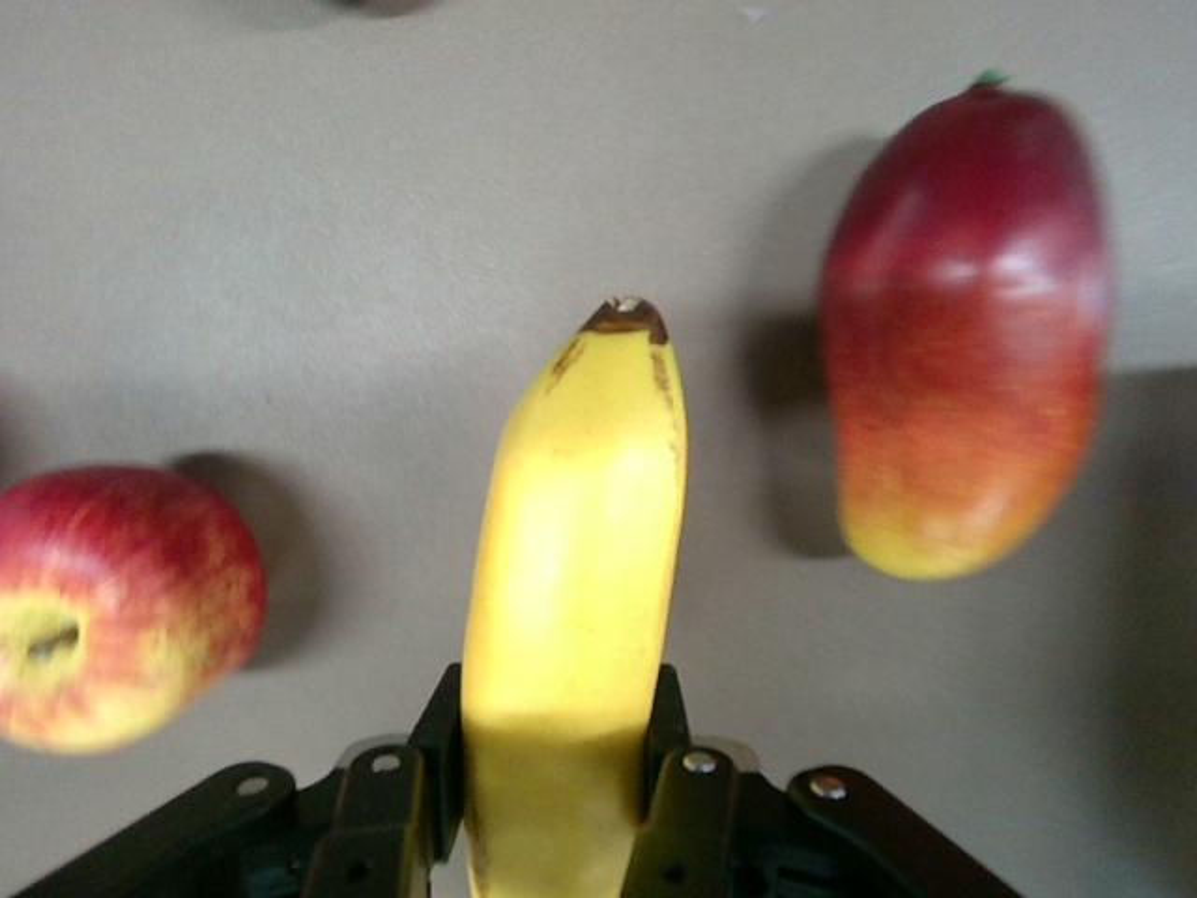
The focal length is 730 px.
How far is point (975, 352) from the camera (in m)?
0.159
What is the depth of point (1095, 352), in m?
0.162
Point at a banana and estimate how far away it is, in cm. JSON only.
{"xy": [588, 477], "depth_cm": 12.7}
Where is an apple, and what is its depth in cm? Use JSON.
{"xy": [131, 565], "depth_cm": 17.3}
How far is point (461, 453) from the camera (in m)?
0.226
